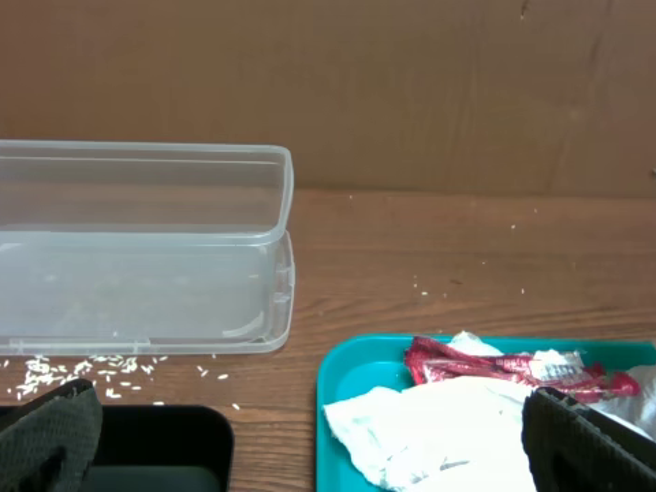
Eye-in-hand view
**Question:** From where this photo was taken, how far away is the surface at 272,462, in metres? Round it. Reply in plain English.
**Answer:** The surface at 272,462 lies at roughly 0.26 metres from the camera.

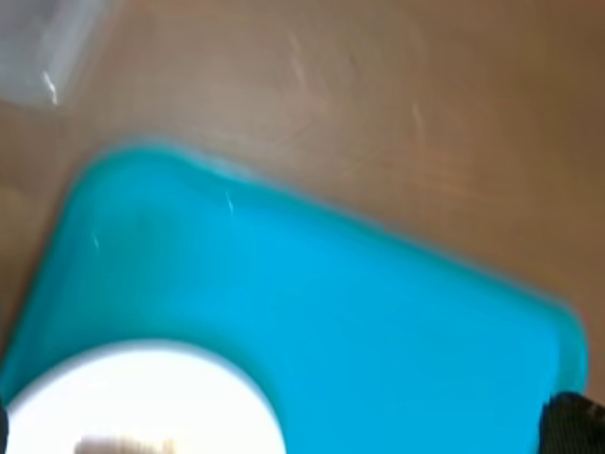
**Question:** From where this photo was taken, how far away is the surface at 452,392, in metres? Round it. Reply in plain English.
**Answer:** The surface at 452,392 lies at roughly 0.43 metres from the camera.

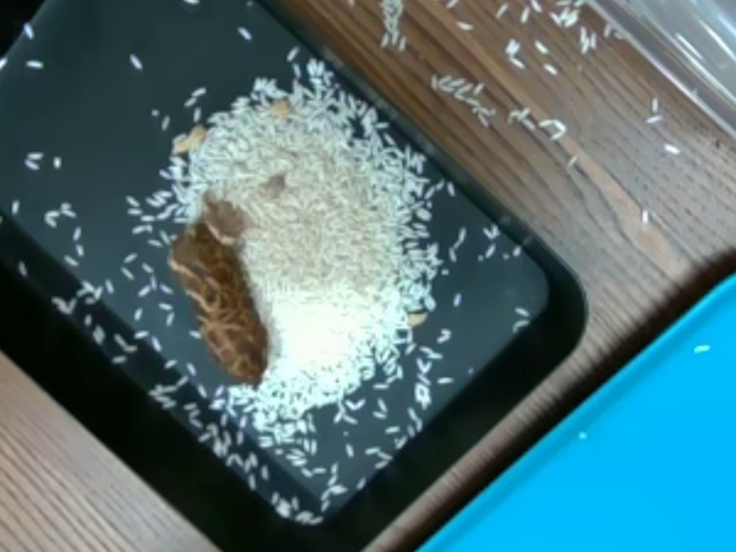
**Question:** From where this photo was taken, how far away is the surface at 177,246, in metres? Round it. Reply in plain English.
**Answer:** The surface at 177,246 lies at roughly 0.34 metres from the camera.

